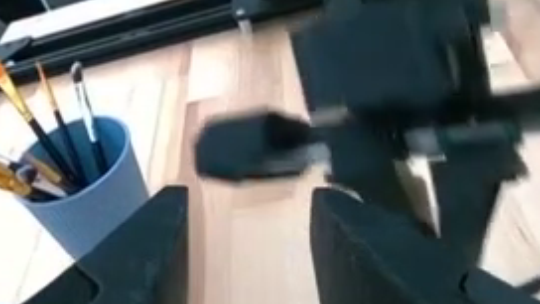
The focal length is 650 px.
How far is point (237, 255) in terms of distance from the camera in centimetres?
44.4

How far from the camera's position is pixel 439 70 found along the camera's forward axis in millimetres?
211

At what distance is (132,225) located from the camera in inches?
3.48

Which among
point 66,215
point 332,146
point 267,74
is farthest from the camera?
point 267,74

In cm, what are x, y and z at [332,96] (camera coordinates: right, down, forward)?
(2.0, -1.9, 21.7)

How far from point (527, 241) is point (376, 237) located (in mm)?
342

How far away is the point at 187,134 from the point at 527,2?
317mm

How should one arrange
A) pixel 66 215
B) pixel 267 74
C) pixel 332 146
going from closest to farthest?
1. pixel 332 146
2. pixel 66 215
3. pixel 267 74

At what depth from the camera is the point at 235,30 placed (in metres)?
0.677

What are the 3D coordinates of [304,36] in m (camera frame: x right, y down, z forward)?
(0.011, -0.039, 0.216)

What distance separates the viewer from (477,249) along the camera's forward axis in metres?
0.252

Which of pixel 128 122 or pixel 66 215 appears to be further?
pixel 128 122

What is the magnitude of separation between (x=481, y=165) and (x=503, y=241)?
0.180 meters

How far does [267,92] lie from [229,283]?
0.681 feet

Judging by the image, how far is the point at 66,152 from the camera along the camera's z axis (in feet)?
1.372

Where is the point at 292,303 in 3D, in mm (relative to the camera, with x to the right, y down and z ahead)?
(12, 92, 404)

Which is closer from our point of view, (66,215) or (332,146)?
(332,146)

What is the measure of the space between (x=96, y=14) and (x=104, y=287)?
768mm

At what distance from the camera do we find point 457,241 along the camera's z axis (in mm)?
252

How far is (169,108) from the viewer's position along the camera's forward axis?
1.971 ft

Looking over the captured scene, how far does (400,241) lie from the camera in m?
0.085
